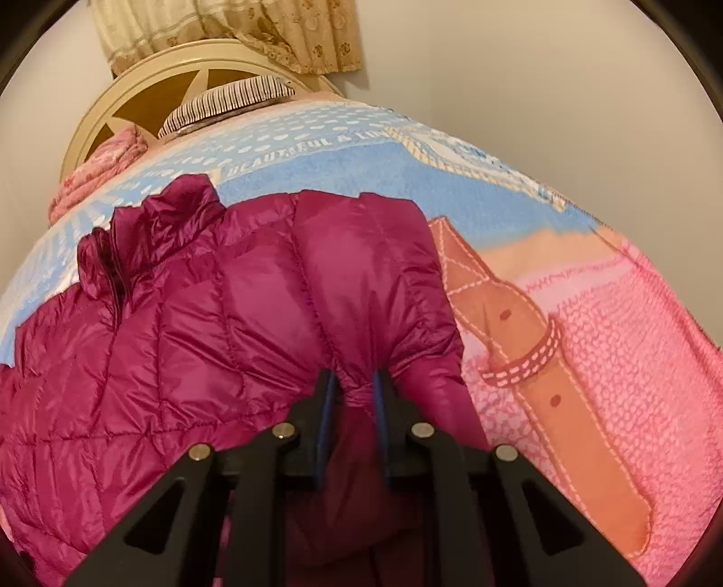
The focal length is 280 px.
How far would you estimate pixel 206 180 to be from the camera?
21.2cm

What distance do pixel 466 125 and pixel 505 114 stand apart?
0.900 ft

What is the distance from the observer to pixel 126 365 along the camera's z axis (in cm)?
12.0

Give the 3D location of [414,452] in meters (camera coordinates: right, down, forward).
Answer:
(0.017, 0.041, 0.070)

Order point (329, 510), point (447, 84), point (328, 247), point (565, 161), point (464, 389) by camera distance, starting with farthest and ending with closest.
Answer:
1. point (447, 84)
2. point (565, 161)
3. point (328, 247)
4. point (464, 389)
5. point (329, 510)

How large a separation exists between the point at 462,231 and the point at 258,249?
15.0cm

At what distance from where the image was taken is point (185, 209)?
0.20 metres

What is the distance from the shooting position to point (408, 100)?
51.82 inches

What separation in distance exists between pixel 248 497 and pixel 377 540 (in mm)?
58

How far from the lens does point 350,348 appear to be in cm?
11.9

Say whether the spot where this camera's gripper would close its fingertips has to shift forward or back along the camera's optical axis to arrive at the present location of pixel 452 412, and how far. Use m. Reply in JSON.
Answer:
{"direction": "back", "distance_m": 0.032}

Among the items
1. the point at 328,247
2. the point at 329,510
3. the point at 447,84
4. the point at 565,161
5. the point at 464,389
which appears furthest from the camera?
the point at 447,84

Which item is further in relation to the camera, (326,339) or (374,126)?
(374,126)

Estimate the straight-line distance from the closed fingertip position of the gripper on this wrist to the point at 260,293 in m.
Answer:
0.07

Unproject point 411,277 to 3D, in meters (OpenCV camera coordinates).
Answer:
(0.026, -0.015, 0.125)

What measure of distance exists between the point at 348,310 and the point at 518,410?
0.09 m

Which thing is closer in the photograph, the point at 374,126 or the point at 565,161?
the point at 374,126

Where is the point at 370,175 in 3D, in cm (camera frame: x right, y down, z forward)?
(1.7, -14.5, 27.9)

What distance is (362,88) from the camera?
4.063ft

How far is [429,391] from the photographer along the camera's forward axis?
0.344 ft

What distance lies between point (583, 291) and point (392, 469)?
0.19 m

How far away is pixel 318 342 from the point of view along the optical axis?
122mm

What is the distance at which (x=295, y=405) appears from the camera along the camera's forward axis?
0.09 meters

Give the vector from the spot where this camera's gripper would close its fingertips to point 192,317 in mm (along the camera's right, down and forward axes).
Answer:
(-87, -32, 0)

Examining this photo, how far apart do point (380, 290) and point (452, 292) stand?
60 mm

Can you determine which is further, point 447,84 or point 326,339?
point 447,84

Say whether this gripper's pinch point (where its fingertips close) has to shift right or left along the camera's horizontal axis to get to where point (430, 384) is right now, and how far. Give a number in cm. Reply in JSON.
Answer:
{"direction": "right", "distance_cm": 2.9}
